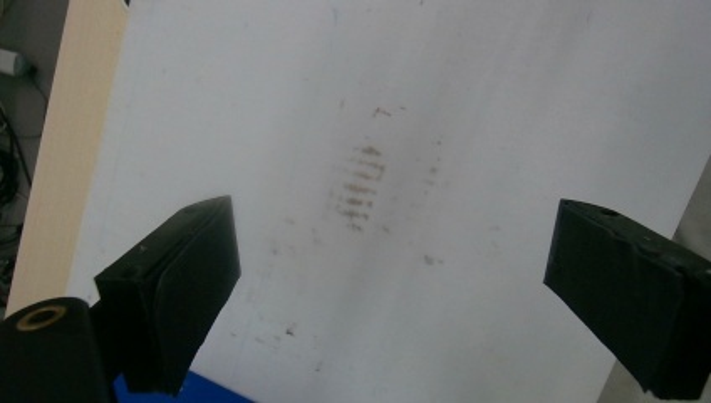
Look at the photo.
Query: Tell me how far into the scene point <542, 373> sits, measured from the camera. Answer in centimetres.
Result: 29.5 cm
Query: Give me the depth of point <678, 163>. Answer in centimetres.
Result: 26.7 cm
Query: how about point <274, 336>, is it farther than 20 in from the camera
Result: Nope
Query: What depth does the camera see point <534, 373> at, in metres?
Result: 0.296 m
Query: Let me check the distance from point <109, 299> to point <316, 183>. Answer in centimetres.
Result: 25.9 cm
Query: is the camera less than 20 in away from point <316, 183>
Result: Yep
